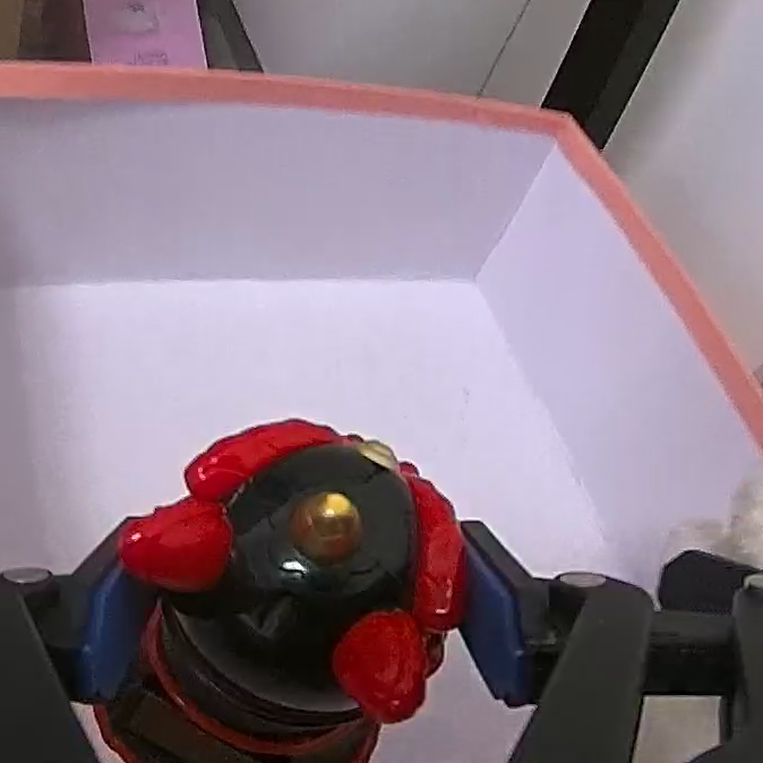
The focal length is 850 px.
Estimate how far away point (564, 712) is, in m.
0.071
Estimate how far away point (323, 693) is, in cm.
12.3
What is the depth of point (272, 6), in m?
1.059
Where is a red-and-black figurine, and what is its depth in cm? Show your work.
Pixel: (303, 567)
Opposite edges: (159, 592), (461, 598)
Size in pixels = √((461 − 159)² + (598 − 592)²) = 302 px
Physical size ≈ 4.6 cm
Distance = focal length × physical size ÷ size in pixels = 850 × 4.6 ÷ 302 = 12.9 cm
